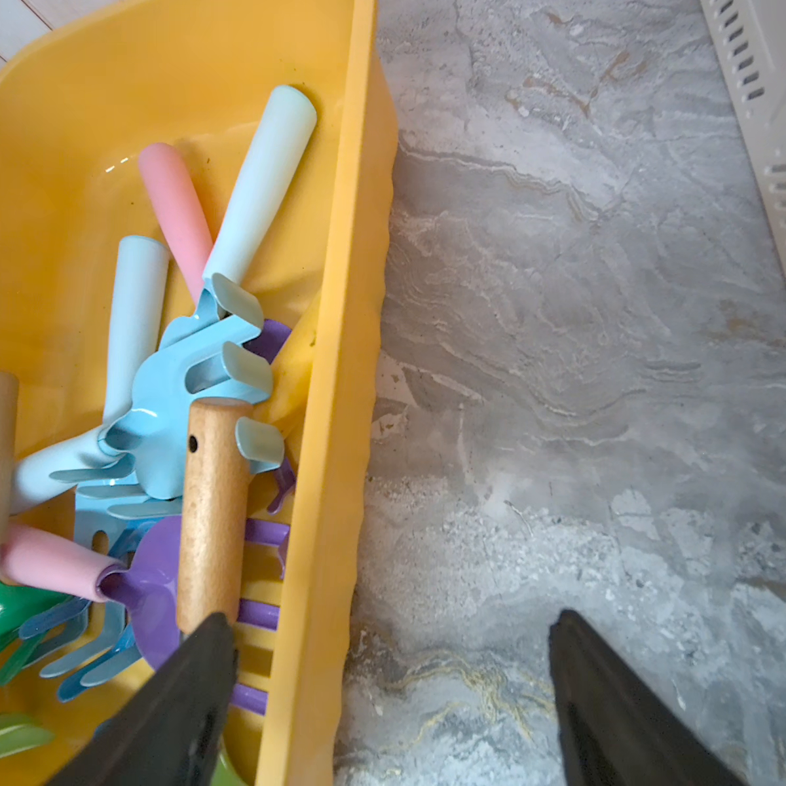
Question: Rotating the image by a half turn, which half holds the wooden handle at pixel (217,467), left or right?
[A] left
[B] right
Answer: B

Question: Were the pink handle at pixel (47,561) swapped with the wooden handle at pixel (217,467), would the pink handle at pixel (47,561) move toward the right side of the frame?
[A] no
[B] yes
Answer: B

